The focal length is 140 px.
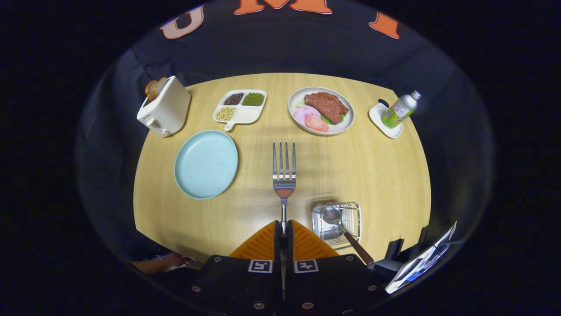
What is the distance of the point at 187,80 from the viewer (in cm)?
56.1

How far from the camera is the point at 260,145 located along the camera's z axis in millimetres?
374

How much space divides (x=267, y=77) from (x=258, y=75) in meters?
0.048

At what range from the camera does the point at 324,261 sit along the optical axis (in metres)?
0.062

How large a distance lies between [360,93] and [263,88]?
0.386 m

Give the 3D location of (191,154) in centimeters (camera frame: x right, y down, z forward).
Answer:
(-26.9, -3.1, 35.6)

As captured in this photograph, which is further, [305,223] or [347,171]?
[347,171]

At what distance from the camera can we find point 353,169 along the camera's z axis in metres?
0.347

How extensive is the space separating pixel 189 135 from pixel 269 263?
0.483 m

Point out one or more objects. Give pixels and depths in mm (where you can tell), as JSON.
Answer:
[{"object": "light blue plate", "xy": [206, 163], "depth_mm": 352}, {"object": "round wooden table", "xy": [359, 166], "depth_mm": 349}, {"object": "white toaster", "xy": [166, 110]}, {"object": "wire cutlery holder", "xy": [346, 210]}, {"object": "bottle", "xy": [399, 109], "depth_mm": 298}, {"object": "steel fork", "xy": [285, 185], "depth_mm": 160}]

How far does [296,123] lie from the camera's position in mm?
396

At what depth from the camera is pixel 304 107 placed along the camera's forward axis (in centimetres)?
38.8

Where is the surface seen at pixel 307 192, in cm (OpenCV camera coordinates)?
(5.6, 7.7, 33.1)

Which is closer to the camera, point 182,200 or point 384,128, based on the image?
point 182,200

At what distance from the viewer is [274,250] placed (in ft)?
0.277

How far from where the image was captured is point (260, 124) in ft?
1.303

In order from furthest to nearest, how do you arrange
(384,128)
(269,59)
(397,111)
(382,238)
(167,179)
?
(269,59) → (384,128) → (167,179) → (397,111) → (382,238)

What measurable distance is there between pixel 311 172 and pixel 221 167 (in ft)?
0.757
